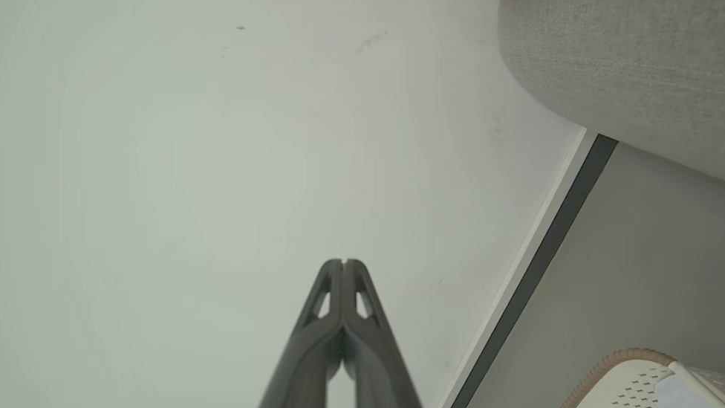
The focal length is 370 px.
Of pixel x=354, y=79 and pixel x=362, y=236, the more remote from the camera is pixel x=362, y=236.
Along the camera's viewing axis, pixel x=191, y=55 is 19.1 in out.
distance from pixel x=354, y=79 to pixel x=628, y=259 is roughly 19.4 in
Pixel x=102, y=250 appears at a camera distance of 22.3 in.
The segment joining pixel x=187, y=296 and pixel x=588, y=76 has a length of 25.5 in.
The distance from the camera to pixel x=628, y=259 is 21.6 in.
